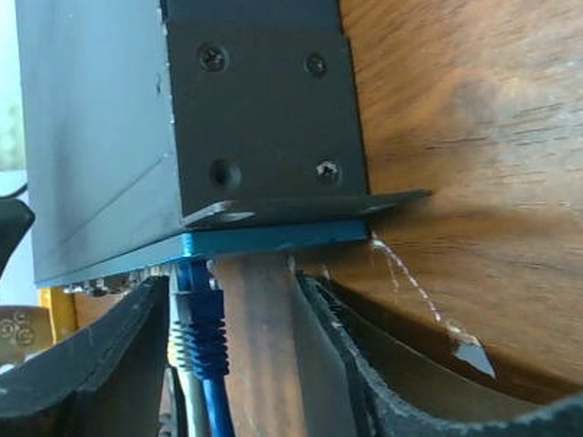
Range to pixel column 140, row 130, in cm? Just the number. 13
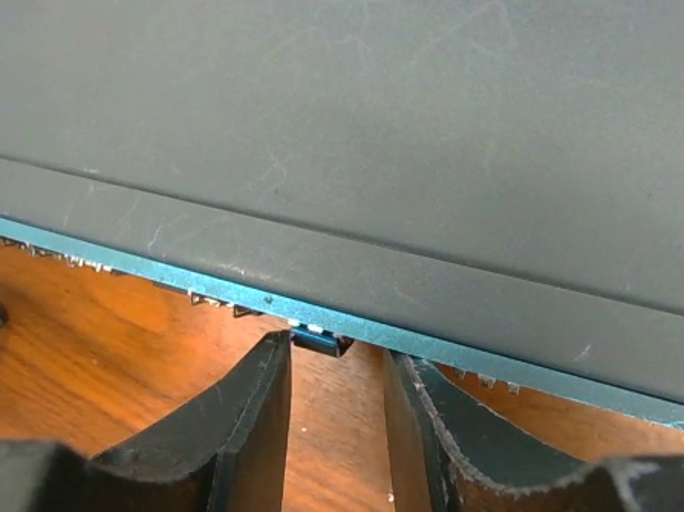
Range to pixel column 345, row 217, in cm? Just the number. 13
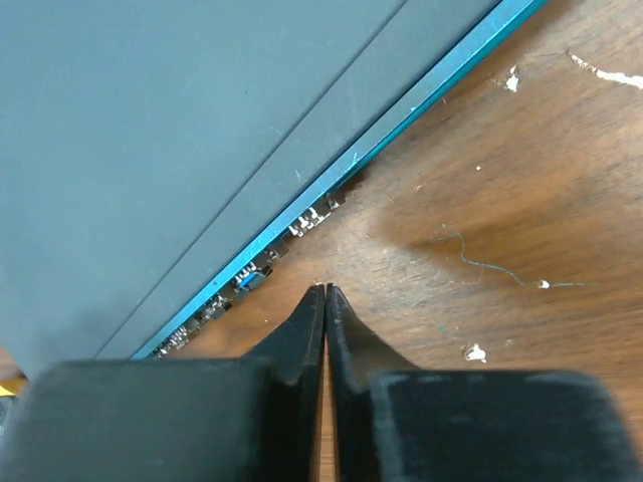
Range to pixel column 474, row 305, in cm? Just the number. 16
